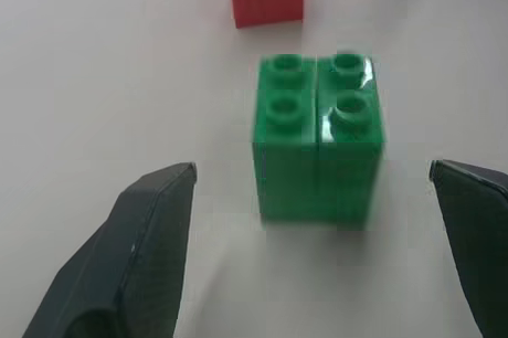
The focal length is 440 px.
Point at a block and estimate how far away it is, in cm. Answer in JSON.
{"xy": [284, 145], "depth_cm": 9.9}
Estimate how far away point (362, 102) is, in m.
0.10
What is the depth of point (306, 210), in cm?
11.7
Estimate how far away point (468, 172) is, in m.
0.09
